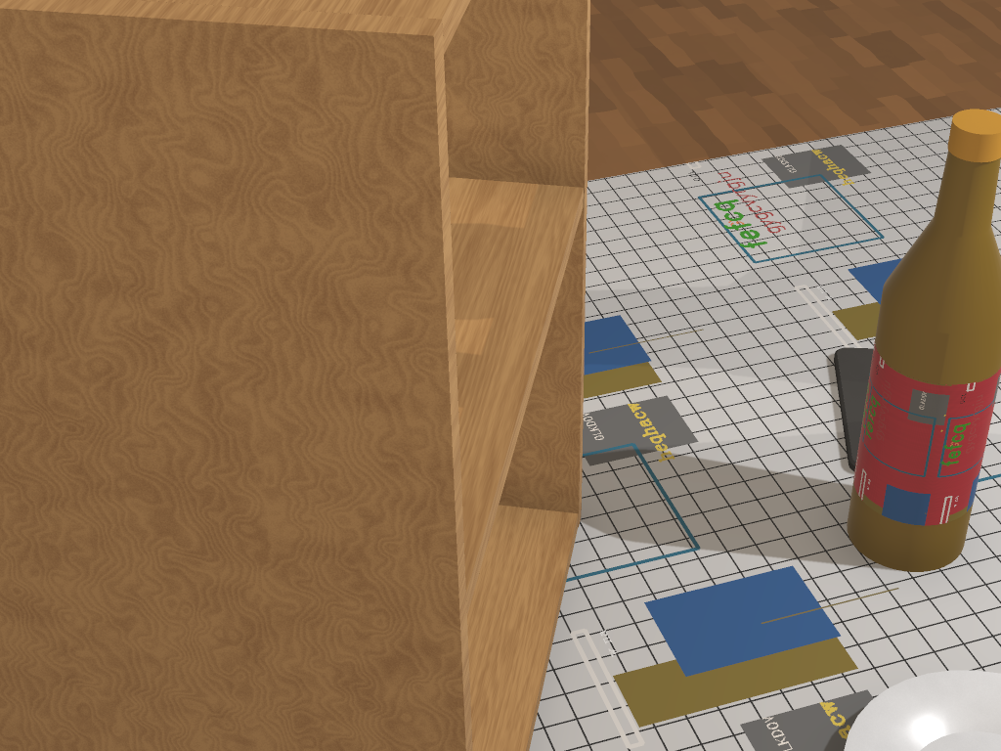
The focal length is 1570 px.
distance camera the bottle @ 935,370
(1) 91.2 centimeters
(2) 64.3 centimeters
1
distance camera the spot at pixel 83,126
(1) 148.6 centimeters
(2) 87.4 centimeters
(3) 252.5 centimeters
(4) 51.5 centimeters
4
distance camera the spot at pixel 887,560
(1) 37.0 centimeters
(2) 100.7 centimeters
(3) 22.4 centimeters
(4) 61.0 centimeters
2
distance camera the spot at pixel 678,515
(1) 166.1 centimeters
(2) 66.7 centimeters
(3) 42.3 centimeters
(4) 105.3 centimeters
4
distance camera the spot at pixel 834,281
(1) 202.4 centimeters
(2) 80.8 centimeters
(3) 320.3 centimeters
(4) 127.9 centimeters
4
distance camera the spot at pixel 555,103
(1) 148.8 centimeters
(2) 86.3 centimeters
2
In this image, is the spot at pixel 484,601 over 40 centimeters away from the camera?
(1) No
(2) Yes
2
